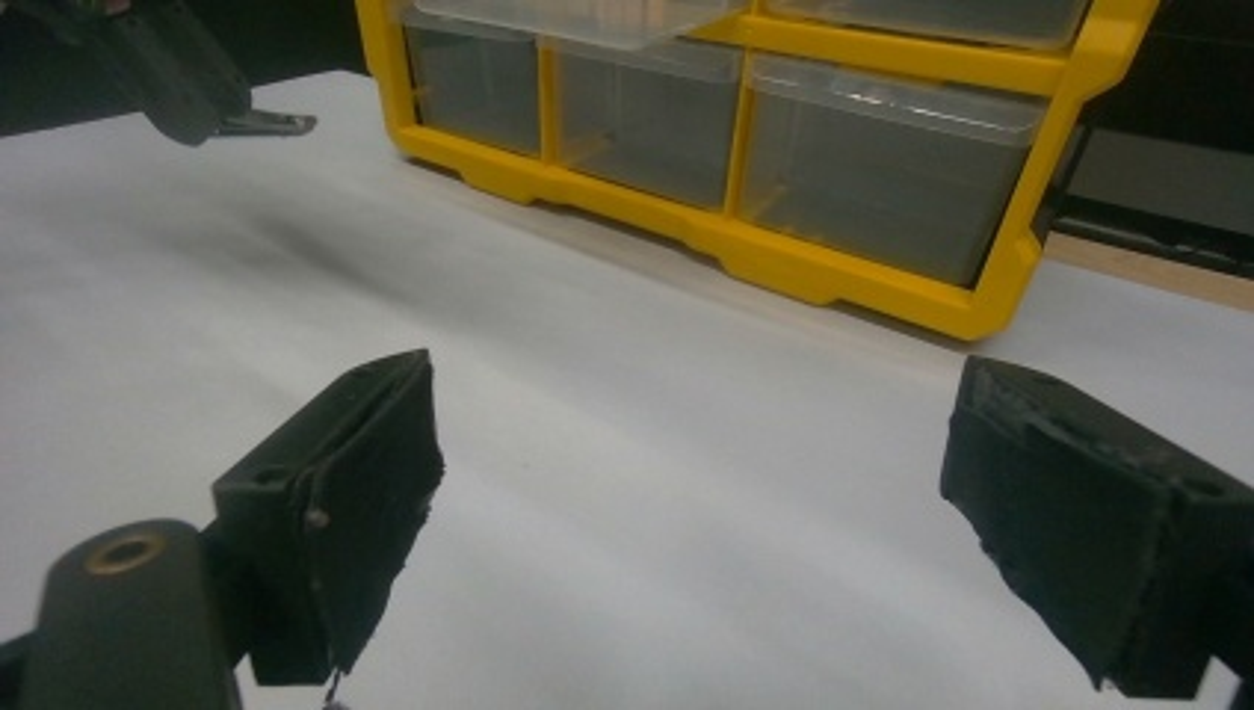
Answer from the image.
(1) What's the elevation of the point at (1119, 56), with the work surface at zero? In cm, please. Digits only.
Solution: 12.4
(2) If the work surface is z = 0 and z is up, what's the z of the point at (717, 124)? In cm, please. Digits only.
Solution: 7.0
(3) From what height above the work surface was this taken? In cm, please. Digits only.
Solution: 16.6
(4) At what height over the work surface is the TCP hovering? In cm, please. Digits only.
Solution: 9.3
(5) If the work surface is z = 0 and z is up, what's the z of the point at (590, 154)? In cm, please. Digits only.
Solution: 3.7
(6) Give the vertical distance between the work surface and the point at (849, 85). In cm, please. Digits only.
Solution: 9.9
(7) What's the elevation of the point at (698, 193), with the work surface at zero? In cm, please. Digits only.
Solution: 3.3
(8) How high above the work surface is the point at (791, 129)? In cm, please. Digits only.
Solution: 7.5
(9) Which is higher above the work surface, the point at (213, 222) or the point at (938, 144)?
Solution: point at (938, 144)
